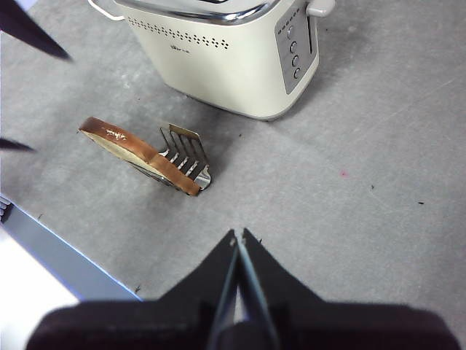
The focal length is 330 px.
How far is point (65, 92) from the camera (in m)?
0.64
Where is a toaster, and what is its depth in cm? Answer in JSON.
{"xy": [243, 56], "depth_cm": 36.6}
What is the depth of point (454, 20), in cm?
48.2
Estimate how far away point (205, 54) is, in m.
0.39
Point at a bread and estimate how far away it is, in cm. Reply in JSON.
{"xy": [128, 147], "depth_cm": 34.2}
